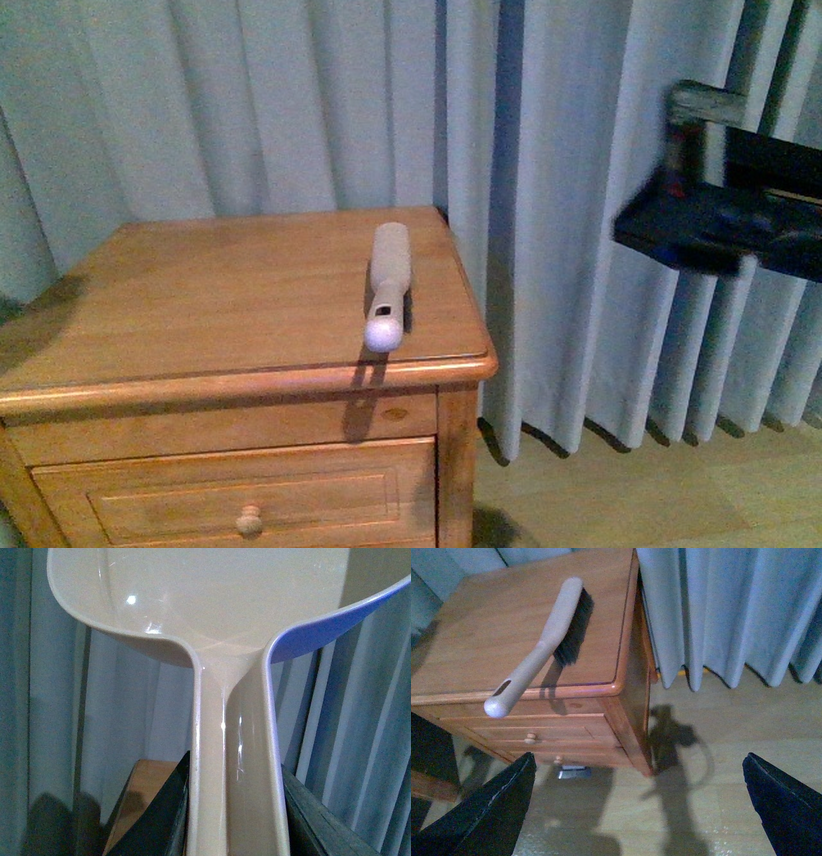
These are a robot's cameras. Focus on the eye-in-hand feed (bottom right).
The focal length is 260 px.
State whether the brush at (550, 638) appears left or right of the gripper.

left

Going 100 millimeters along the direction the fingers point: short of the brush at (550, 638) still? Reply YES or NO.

YES

